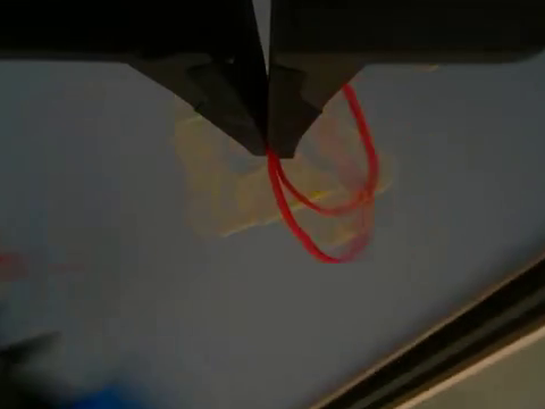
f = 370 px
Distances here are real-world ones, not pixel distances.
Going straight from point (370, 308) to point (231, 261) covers 0.102 m.
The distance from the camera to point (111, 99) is 0.244 m.
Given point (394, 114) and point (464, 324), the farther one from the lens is point (464, 324).
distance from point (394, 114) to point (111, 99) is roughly 0.178 m
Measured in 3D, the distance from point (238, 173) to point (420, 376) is 0.176 m.
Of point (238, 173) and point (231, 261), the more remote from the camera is point (231, 261).
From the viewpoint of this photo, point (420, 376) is 0.232 m away.
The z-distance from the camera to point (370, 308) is 0.242 m.
